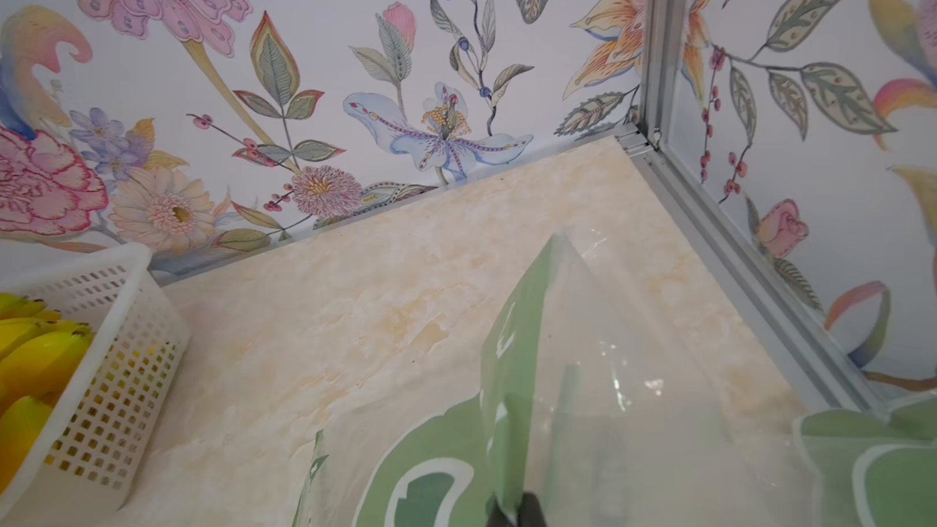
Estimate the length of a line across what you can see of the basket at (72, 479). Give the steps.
Real size ≈ 23.0 cm
Edges: (81, 523), (95, 252)
Size in the image = √((95 - 81)² + (523 - 252)²) = 271 px
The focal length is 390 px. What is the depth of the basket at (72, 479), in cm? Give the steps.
Depth = focal length · real size / size in the image = 390 · 23.0 / 271 = 33.1 cm
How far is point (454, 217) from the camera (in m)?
0.496
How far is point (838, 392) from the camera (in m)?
0.325
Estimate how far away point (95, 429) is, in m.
0.327
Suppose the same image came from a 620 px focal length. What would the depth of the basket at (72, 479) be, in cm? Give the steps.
Depth = focal length · real size / size in the image = 620 · 23.0 / 271 = 52.6 cm
